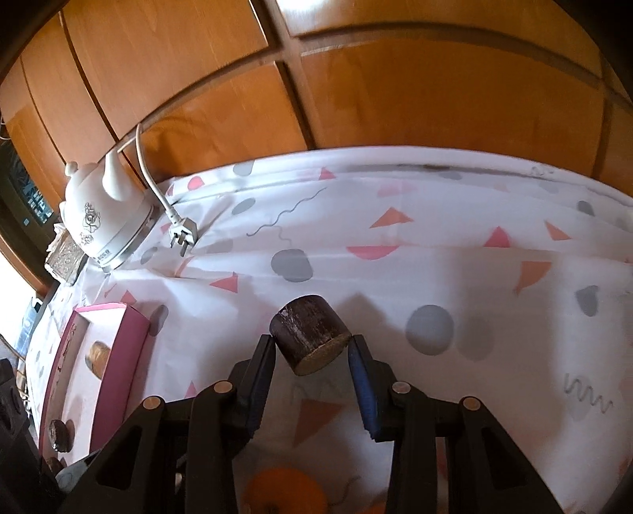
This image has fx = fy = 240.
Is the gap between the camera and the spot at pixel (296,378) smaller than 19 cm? Yes.
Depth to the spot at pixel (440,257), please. 12.8 cm.
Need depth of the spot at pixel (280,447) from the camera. 10.9 cm.
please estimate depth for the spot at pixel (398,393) 6.9 cm.
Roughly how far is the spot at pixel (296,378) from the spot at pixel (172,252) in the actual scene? 21.2 cm.
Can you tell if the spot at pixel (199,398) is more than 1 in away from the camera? Yes.
